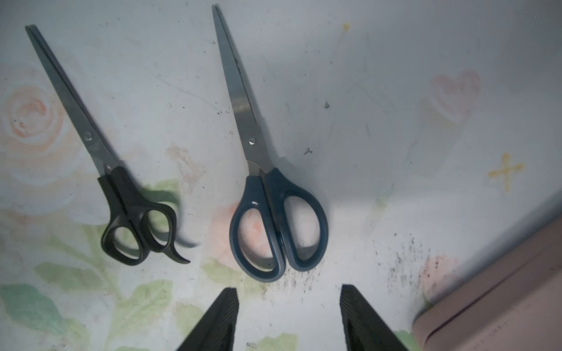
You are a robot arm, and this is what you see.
The up/down move of the end effector in its own frame that lines it up with the blue-handled scissors at (267, 212) is 0.9 cm up.
The separation between the fingertips and the pink case at (501, 289) measures 16.6 cm.
Centering the claw on the black-handled scissors at (121, 194) means moving it 10.9 cm left and 2.1 cm up.
Along where the gripper points, the separation between its tips and the black-handled scissors at (121, 194) is 5.1 cm.
The remaining forward travel before the fingers are even with the blue-handled scissors at (267, 212) is 4.9 cm.
With respect to the gripper tips, the lateral displacement of the blue-handled scissors at (267, 212) is 1.1 cm left.
